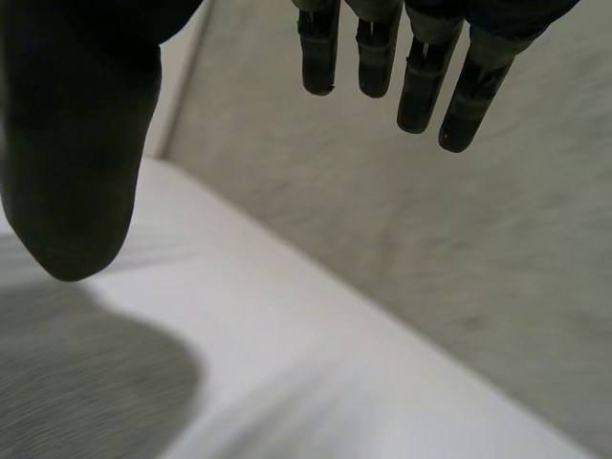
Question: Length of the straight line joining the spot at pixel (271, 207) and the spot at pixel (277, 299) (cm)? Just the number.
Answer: 26.1

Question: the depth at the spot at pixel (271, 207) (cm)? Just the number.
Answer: 76.5

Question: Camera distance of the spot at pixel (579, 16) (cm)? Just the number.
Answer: 51.0

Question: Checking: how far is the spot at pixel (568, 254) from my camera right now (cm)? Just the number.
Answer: 52.5

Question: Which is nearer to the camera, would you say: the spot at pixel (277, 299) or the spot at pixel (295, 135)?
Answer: spot at pixel (277, 299)

